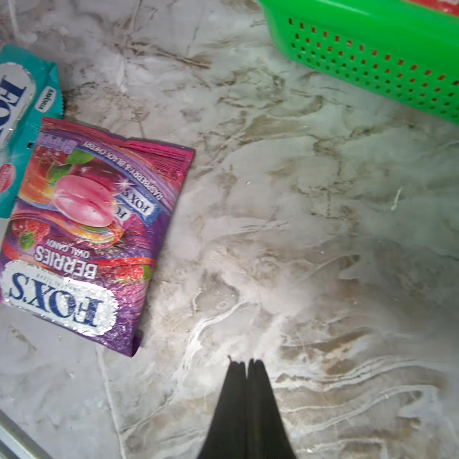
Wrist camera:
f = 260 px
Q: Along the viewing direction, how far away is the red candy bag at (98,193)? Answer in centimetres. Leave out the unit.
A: 20.0
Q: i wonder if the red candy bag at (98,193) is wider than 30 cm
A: No
